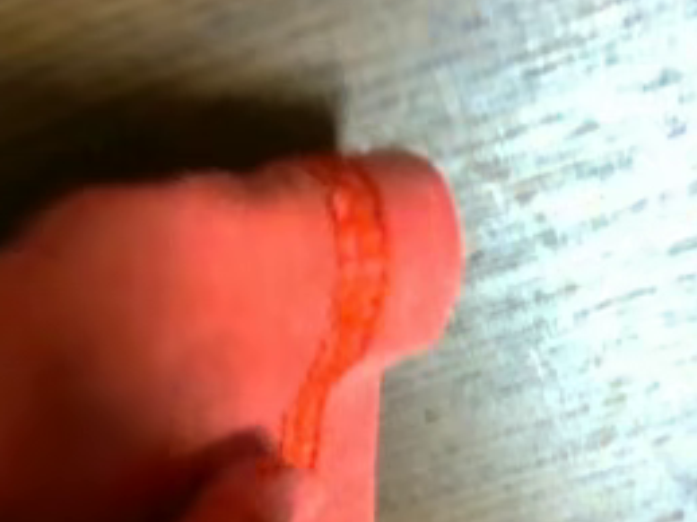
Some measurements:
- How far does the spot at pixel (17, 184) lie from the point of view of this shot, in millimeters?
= 88
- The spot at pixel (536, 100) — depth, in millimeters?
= 101
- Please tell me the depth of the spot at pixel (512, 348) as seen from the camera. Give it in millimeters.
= 116
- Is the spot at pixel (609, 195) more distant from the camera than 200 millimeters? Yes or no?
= no
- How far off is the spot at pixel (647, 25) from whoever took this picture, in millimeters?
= 100
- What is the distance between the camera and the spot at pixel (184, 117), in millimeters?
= 90
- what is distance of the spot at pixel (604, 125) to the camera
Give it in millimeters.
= 104
